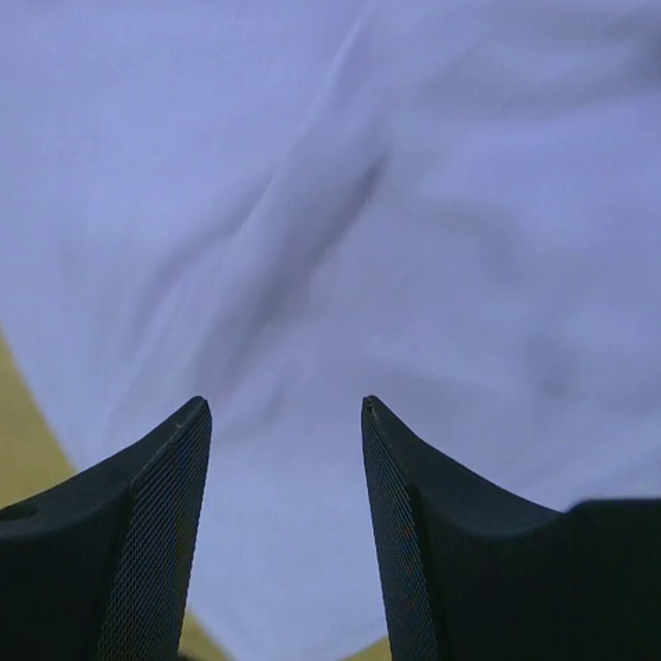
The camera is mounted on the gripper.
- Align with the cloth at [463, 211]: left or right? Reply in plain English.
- For the cloth, it's right.
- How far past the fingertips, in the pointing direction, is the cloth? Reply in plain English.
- Looks like 0.088 m.
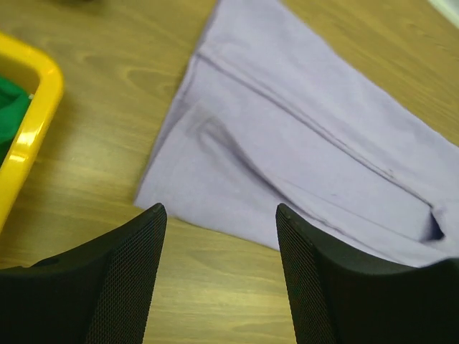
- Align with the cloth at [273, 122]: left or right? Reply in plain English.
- For the cloth at [273, 122], it's right.
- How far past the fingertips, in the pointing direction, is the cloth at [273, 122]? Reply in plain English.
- Looks like 0.163 m.
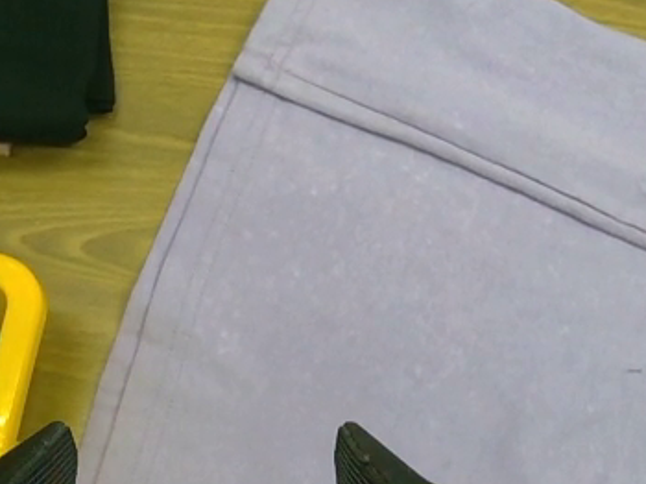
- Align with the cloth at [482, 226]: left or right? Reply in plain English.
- For the cloth at [482, 226], it's right.
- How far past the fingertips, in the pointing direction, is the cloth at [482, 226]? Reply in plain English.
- Looks like 0.173 m.
